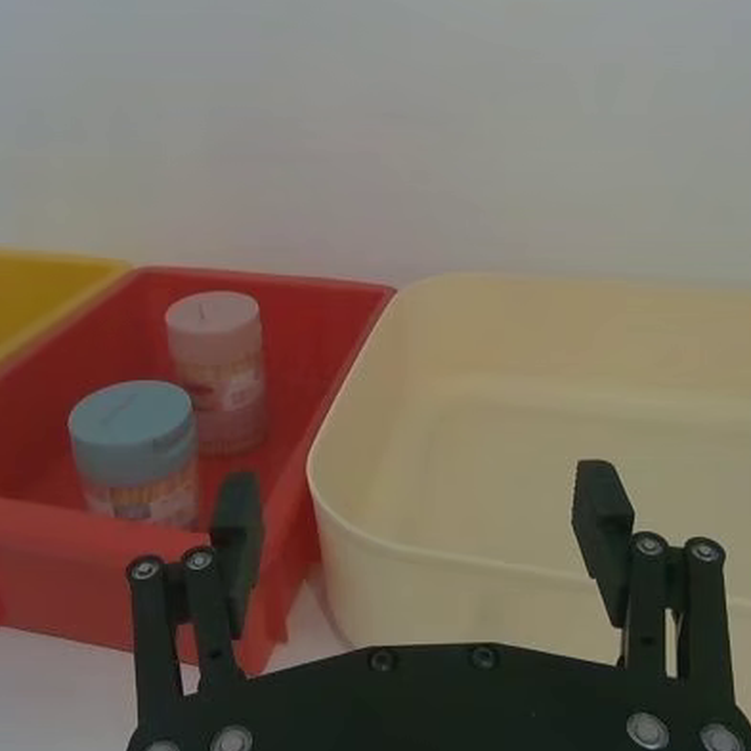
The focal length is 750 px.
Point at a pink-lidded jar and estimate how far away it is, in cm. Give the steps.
Pixel: (214, 365)
Edges: (210, 291), (228, 452)
Apparent span = sqrt((228 - 210)^2 + (452 - 291)^2) = 162 px
Real span ≈ 8.9 cm
Distance = focal length * real span / apparent span = 750 * 8.9 / 162 = 41.2 cm
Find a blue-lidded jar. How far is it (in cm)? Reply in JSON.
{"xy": [136, 451], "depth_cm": 29.7}
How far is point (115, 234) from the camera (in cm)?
57.4
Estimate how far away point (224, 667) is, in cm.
12.3
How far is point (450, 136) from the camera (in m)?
0.489
